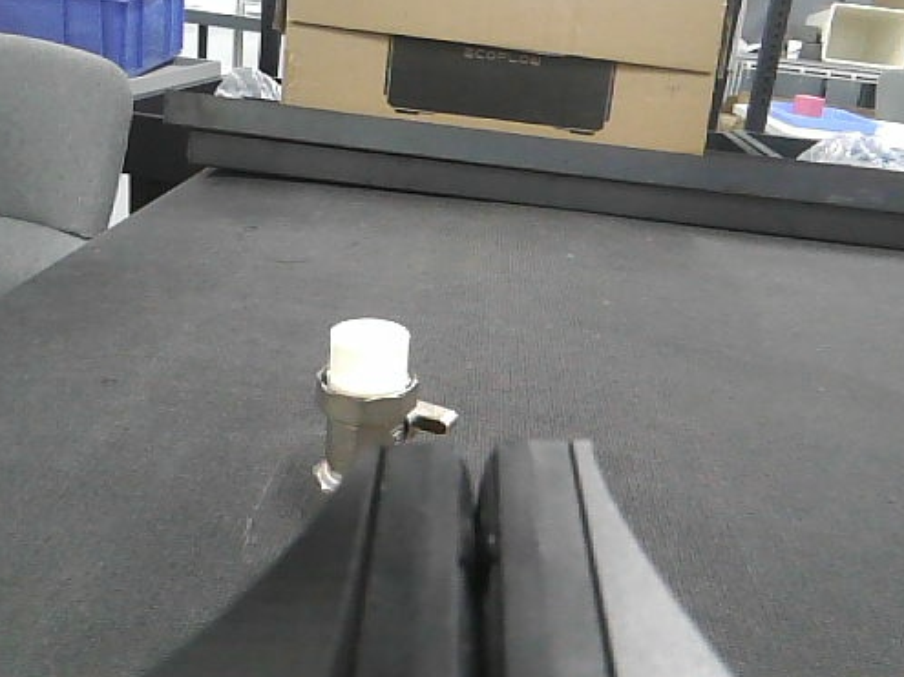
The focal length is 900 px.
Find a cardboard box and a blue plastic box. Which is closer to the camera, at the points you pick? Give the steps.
Cardboard box: at (490, 24), depth ≈ 89.0 cm
Blue plastic box: at (121, 15), depth ≈ 137.7 cm
Comparison: 89.0 < 137.7
Answer: cardboard box
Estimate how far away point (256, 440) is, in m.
0.45
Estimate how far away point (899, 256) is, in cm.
91.2
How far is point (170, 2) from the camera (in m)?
1.60
